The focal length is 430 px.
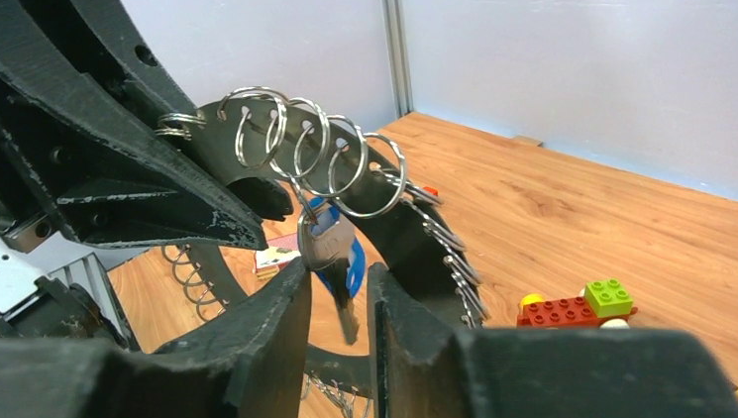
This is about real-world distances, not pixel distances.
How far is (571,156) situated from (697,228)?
0.751 feet

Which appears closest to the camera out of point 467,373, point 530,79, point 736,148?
point 467,373

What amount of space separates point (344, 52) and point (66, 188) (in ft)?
2.624

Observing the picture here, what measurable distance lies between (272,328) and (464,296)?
2.18 inches

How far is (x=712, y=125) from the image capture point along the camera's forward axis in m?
0.571

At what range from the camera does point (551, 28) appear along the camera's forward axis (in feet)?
2.225

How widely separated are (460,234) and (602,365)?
23.26 inches

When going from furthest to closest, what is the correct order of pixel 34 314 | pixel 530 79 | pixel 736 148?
pixel 530 79 > pixel 736 148 > pixel 34 314

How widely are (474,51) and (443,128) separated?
0.161 metres

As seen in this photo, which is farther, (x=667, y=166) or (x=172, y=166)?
(x=667, y=166)

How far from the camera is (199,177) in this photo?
0.147m

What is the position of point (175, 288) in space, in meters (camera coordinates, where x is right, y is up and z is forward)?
(-0.283, -0.117, 0.610)

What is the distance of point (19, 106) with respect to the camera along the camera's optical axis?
0.440ft

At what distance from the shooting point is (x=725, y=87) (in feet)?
1.784

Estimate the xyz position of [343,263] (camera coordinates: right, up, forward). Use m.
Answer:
(-0.009, -0.018, 0.142)

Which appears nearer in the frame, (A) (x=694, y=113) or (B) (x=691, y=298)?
(B) (x=691, y=298)

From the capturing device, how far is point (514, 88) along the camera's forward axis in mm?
782

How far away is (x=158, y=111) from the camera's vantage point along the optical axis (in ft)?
0.497

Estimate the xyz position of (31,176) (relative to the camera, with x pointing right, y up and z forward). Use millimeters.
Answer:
(-119, 11, 145)

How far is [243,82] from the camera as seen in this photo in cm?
77.5

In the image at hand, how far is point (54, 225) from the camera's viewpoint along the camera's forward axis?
0.162m

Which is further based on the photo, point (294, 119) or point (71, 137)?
point (71, 137)

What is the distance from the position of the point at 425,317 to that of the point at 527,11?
2.420 ft
